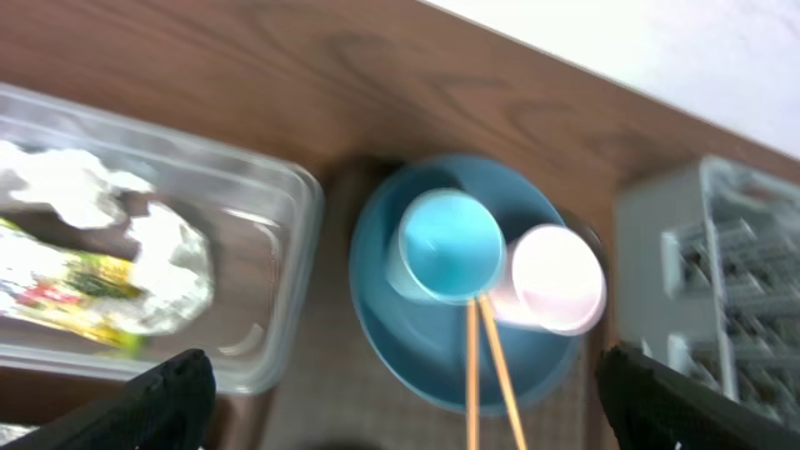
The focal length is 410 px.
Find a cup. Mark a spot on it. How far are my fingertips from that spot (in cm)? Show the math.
Where the fingertips would meet: at (398, 369), depth ≈ 9.5 cm
Cup: at (445, 260), depth ≈ 30.6 cm
Forward = object depth − fingertip depth = 30.6 − 9.5 = 21.1 cm
Right of the fingertips ≈ 3.3 cm
Down from the fingertips ≈ -0.8 cm
Straight-line distance = √(forward² + right² + down²) = √(21.1² + 3.3² + (-0.8)²) = 21.4 cm
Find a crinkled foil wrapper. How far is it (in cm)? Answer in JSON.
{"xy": [54, 180], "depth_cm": 25.8}
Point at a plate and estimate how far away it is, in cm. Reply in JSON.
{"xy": [415, 331], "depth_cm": 33.9}
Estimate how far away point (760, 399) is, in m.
0.41
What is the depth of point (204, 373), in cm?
9.3
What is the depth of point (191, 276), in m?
0.26
